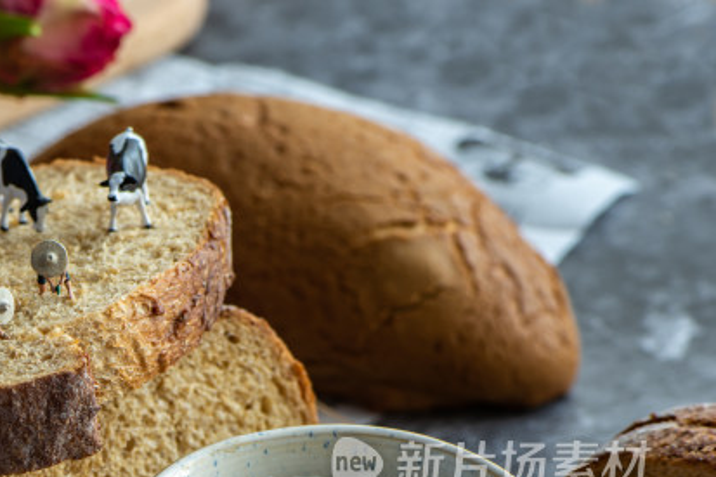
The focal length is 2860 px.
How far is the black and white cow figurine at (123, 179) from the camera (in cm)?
69.5
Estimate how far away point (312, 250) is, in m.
0.820
